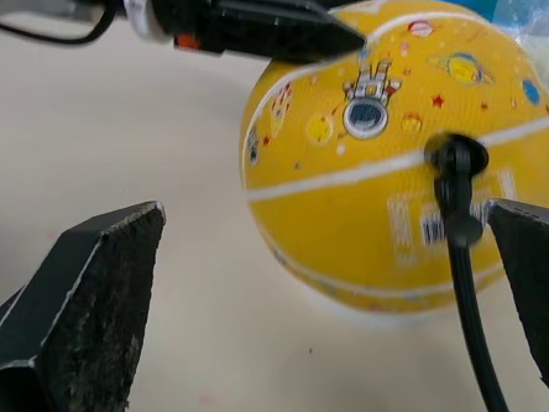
Prompt: Tell me if the point at x=68, y=288 is nearer to the camera than 3 centimetres.
Response: No.

Prompt: How far is the point at x=150, y=271 from where the picture was taken (centimetres)? Roughly is fine. Leave out the unit.
Response: 9

Prompt: Is it the point at x=517, y=288 or the point at x=351, y=330 that's closer to the camera?
Response: point at x=517, y=288

Prompt: How far is the point at x=472, y=109 from where the picture was taken (centimetres)? Roughly is fine. Leave out the unit.
Response: 21

Prompt: I'd like the distance from the camera to the point at x=477, y=184. Give it in centimetres. Roughly is fine. Leave out the unit.
Response: 22

Prompt: How far is the point at x=395, y=88 from where the picture was taken (centimetres)? Roughly is fine. Leave out the unit.
Response: 21

